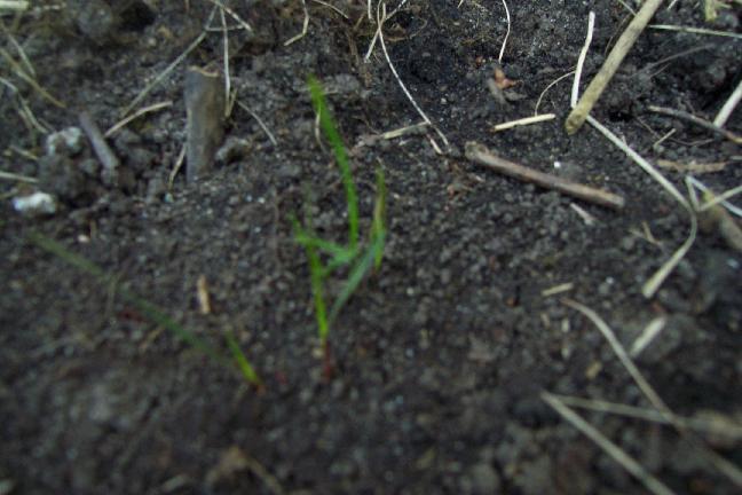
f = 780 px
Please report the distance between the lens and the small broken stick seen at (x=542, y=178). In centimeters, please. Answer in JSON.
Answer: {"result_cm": 18.3}
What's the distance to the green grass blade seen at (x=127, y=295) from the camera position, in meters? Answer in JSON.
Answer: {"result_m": 0.155}
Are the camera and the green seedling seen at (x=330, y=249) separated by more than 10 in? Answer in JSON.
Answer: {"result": false}
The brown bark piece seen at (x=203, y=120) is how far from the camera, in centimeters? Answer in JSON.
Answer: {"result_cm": 17.9}
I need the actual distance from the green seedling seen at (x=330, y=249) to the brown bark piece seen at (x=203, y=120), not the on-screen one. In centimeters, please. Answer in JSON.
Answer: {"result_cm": 5.2}
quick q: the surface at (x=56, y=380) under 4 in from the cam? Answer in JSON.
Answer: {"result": false}
